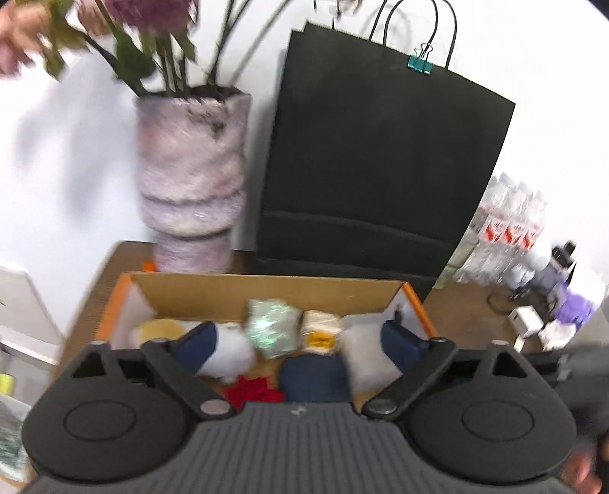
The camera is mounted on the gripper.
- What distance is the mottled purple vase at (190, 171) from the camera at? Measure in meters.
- Approximately 0.242 meters
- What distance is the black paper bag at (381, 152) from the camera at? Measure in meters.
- Approximately 0.269 meters
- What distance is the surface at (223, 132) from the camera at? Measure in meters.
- Approximately 0.237 meters
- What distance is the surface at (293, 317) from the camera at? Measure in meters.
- Approximately 0.285 meters
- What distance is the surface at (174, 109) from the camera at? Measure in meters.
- Approximately 0.202 meters
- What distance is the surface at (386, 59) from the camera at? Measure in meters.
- Approximately 0.218 meters
